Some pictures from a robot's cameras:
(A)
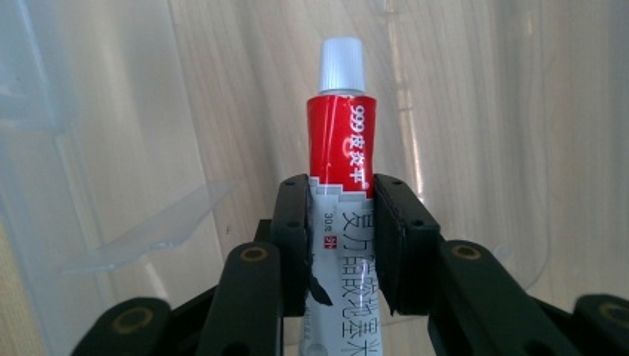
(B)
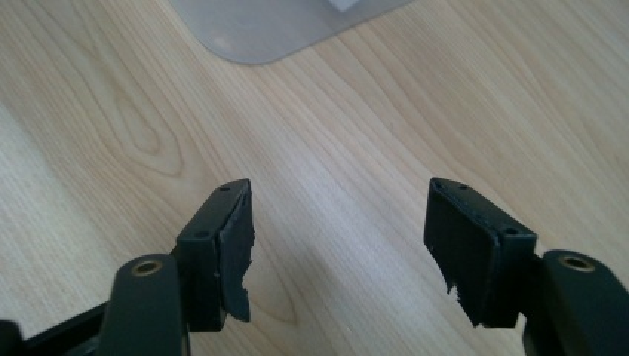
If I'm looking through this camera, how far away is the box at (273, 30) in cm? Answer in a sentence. The depth is 17.5 centimetres.
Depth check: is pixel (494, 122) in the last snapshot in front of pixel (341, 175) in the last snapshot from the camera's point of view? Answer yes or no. no
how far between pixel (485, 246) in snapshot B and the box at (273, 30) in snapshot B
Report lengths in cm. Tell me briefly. Close to 15.3 centimetres.
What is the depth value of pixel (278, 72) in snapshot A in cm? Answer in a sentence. It's 14.9 centimetres away.
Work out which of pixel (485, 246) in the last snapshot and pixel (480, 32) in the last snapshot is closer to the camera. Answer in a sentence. I'd say pixel (485, 246) in the last snapshot.
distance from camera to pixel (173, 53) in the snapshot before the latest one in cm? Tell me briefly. Close to 14.4 centimetres.
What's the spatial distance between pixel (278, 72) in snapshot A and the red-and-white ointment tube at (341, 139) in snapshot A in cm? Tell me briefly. Approximately 7.8 centimetres.
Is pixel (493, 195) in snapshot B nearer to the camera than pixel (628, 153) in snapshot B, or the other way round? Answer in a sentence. Pixel (493, 195) in snapshot B is closest.
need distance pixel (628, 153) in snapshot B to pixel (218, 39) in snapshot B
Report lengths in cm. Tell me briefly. Roughly 27.6 centimetres.
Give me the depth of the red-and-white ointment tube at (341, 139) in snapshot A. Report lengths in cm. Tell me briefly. Roughly 8.7 centimetres.
